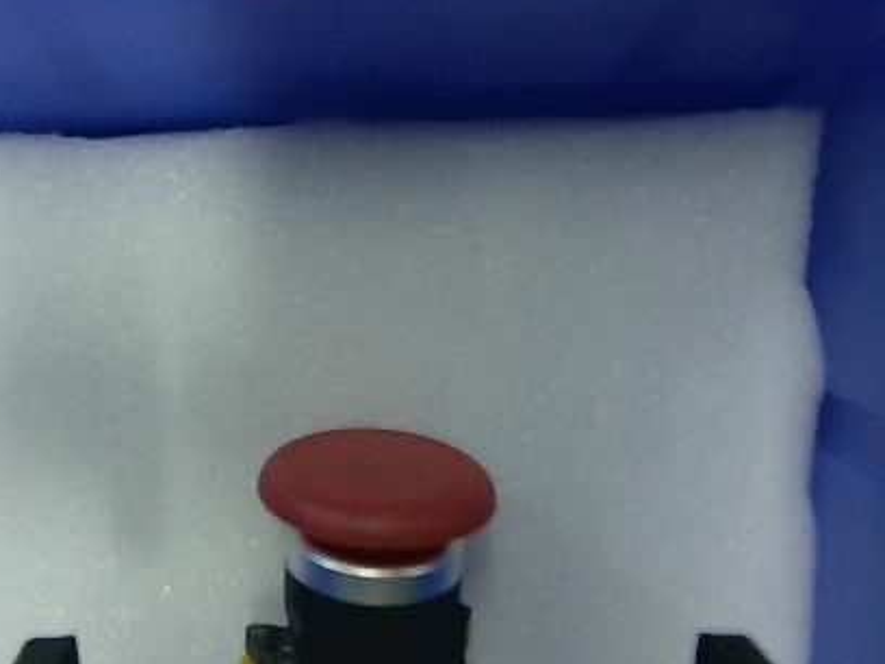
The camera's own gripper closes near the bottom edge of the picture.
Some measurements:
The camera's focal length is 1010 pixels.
> How much do I need to move up or down, in my own frame, to center the gripper on the red-capped button?
A: up: 0.03 metres
B: down: 0.03 metres
A
